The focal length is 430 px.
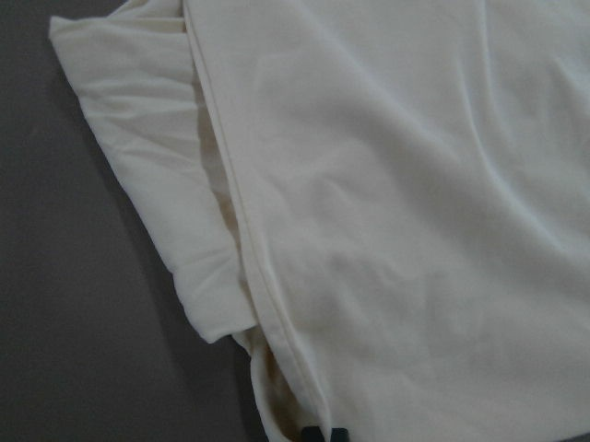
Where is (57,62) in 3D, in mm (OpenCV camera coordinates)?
(-98, -67, 176)

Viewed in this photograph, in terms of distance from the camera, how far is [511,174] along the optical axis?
188mm

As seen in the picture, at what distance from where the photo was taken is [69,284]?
0.160 m

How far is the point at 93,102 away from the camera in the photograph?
0.167 m

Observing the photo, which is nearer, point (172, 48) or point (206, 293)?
point (206, 293)

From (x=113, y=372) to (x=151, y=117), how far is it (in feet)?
0.319

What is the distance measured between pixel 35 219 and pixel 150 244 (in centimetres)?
4.4

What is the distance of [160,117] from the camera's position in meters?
0.168

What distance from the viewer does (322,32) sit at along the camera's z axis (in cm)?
18.7

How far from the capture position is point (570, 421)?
6.80 inches

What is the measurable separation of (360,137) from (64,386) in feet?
0.484

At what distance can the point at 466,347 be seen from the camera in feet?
0.564

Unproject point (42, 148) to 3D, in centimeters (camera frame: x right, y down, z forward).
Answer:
(-10.0, -3.0, 16.9)

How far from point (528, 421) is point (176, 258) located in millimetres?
153

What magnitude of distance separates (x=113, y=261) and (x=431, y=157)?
0.134 meters

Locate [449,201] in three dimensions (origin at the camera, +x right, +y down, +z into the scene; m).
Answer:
(0.064, -0.009, 0.179)

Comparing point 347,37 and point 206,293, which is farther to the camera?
point 347,37

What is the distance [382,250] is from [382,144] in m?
0.045

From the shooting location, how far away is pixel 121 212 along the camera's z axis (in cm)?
16.8

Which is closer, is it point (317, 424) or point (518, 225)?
point (317, 424)

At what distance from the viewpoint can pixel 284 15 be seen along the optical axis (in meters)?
0.186
